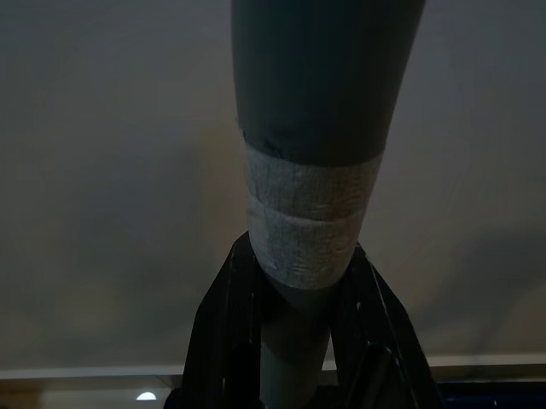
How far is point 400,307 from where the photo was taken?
2.81 inches

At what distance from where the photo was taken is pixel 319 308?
7.7 centimetres

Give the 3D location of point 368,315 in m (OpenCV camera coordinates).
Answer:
(0.018, 0.022, 0.067)

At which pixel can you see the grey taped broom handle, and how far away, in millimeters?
(316,170), 57 millimeters

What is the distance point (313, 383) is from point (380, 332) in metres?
0.050

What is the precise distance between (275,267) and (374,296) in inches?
0.83

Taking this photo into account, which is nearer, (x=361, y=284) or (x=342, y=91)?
(x=342, y=91)

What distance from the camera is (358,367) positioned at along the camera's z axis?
67 millimetres

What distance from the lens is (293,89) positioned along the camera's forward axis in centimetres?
5.3

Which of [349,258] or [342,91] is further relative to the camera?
[349,258]

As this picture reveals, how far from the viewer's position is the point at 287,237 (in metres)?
0.064

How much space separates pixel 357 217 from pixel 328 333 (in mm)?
39

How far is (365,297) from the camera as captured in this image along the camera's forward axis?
70 mm

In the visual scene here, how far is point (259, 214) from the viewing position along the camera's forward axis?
66 mm

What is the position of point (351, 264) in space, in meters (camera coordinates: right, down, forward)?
(0.017, 0.014, 0.077)

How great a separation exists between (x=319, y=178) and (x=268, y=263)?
2.3 cm

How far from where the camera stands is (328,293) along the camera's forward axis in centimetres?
7.4
